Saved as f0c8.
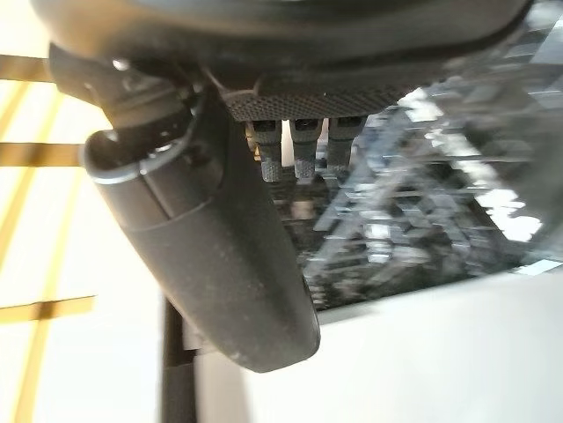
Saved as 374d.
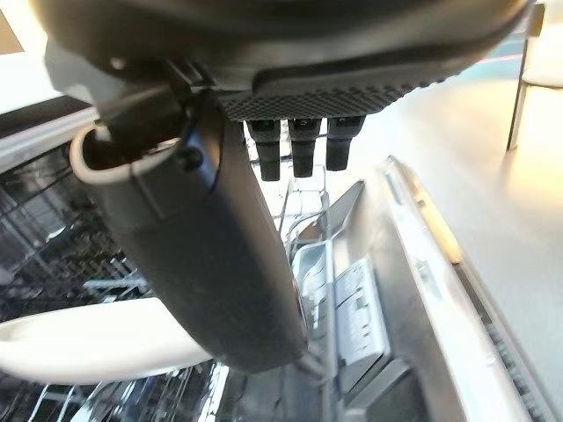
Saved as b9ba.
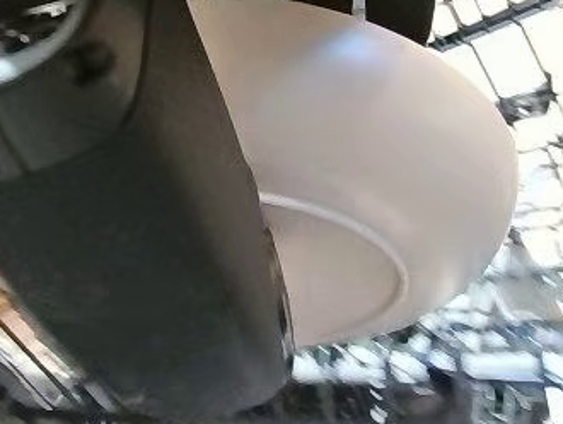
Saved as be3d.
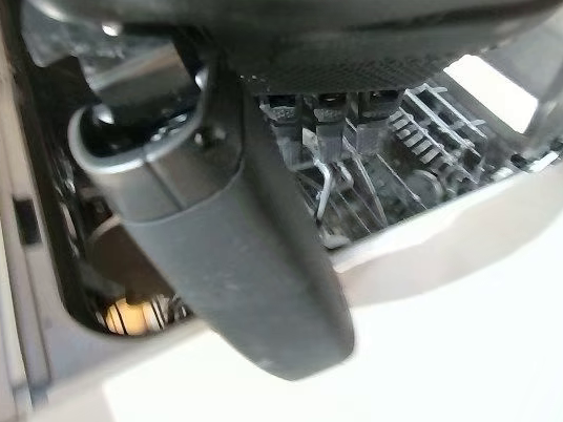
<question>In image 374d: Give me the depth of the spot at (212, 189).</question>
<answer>around 5.3 cm</answer>
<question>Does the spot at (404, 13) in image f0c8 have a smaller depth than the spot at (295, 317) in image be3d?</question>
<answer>yes</answer>
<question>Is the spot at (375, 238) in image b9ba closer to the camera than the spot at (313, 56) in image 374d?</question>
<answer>no</answer>
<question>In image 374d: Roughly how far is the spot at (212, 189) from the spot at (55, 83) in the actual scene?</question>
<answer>around 3.6 cm</answer>
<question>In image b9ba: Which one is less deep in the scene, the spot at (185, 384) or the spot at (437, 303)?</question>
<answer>the spot at (185, 384)</answer>
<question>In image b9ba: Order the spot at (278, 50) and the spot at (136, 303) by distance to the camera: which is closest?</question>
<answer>the spot at (136, 303)</answer>
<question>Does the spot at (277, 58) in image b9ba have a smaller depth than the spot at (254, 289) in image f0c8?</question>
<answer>no</answer>
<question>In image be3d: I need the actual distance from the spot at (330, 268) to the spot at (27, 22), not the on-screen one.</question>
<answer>around 7.1 cm</answer>
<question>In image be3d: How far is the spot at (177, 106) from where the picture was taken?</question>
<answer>around 5.0 cm</answer>
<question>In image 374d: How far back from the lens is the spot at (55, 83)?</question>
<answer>around 5.1 cm</answer>
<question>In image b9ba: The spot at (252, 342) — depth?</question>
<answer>around 7.6 cm</answer>
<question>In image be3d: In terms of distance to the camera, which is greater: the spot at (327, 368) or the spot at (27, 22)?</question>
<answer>the spot at (327, 368)</answer>
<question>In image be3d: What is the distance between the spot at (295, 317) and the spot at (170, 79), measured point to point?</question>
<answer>around 5.2 cm</answer>
